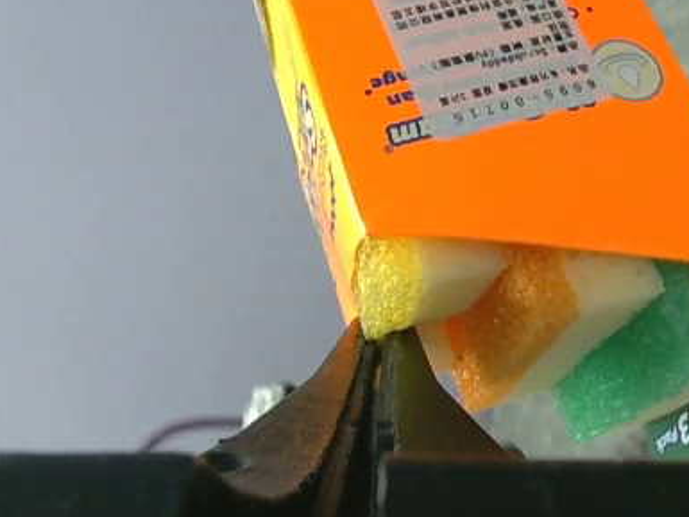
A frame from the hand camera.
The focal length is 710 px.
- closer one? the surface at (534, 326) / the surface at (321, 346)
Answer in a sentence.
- The closer one is the surface at (534, 326).
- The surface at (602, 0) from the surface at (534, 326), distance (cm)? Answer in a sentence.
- It comes to 6.2 centimeters.
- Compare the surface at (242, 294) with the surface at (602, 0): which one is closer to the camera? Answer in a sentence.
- The nearer one is the surface at (602, 0).
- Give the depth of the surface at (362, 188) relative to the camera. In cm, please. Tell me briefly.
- 11.1 centimeters, roughly.
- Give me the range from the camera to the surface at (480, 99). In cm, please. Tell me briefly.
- Roughly 11.7 centimeters.
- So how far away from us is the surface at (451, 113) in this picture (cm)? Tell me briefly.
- Depth: 11.6 centimeters.
